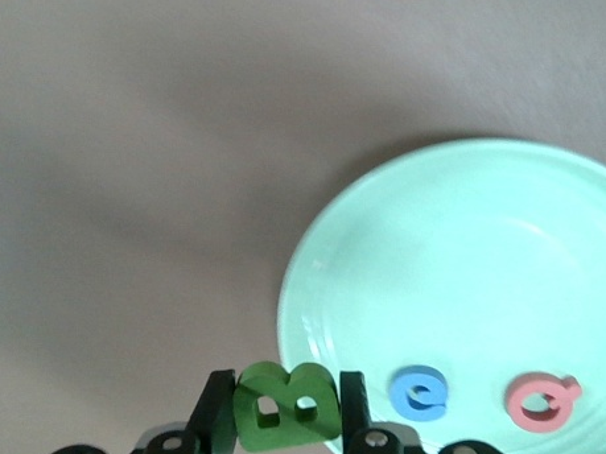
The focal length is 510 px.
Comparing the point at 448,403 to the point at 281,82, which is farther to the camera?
the point at 448,403

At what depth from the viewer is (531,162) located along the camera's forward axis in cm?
22.5

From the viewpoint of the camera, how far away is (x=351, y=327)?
276 mm

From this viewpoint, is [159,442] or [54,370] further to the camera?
[54,370]

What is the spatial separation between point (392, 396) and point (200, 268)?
12.8 cm

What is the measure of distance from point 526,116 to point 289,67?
0.378 ft

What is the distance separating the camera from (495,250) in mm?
252

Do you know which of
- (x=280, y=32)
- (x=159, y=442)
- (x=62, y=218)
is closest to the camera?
(x=159, y=442)

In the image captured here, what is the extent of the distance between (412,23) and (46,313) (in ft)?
0.886

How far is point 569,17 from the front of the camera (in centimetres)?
21.9

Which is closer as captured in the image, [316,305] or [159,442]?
[159,442]

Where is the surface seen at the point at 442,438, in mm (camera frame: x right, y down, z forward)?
(78, 118, 284)

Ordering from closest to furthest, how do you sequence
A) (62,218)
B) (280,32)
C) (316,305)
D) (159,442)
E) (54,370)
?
(159,442), (280,32), (316,305), (62,218), (54,370)

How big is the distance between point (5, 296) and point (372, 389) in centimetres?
23.1

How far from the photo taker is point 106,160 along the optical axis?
28.2 centimetres

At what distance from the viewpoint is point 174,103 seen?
26.6cm

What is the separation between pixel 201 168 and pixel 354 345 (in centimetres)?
12.6

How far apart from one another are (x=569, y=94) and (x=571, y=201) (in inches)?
1.95

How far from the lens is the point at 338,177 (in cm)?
26.0

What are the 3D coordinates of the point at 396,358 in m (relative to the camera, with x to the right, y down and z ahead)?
(0.051, 0.071, 0.278)

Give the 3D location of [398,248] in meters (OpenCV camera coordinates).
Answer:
(0.049, 0.011, 0.261)

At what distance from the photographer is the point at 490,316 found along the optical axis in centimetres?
26.2

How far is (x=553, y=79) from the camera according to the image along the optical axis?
22.7 centimetres
